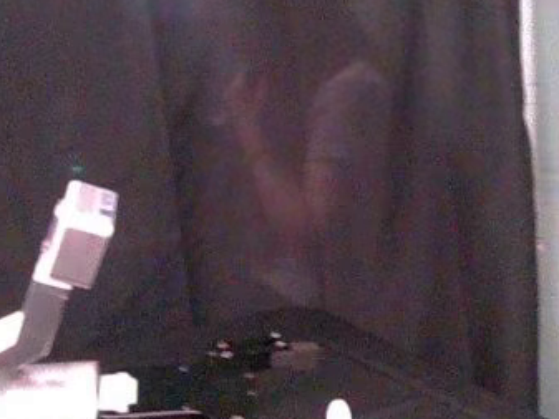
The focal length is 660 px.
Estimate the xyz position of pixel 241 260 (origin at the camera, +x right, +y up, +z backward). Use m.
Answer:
(-0.051, -0.070, -0.891)

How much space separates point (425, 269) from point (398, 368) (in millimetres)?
249

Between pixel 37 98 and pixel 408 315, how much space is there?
574 millimetres

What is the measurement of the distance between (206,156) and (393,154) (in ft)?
0.842

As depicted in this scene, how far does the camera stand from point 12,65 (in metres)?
0.740

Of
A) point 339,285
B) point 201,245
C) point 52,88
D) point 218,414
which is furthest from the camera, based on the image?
point 339,285

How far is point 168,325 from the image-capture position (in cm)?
87.3

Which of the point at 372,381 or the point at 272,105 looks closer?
the point at 372,381

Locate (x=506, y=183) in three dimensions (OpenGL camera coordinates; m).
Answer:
(0.311, 0.036, -0.884)

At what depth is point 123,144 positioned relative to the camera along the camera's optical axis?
80.0cm

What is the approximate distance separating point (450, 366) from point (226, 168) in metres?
0.437

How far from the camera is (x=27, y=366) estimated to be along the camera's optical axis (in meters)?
0.395

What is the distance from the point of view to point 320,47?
852mm

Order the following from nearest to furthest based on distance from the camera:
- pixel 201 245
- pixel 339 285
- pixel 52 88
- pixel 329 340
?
pixel 52 88 → pixel 329 340 → pixel 201 245 → pixel 339 285

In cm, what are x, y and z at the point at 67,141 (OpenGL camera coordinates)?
(-25.0, 8.1, -77.8)

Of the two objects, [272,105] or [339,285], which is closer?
[272,105]

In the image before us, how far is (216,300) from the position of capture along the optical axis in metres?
0.893

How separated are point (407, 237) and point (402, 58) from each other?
0.814ft

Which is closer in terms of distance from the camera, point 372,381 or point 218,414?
point 218,414

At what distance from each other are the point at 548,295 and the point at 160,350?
543 mm

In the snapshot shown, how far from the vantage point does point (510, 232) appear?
891mm

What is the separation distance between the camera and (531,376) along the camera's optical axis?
0.918 m

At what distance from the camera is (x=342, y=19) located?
850 mm
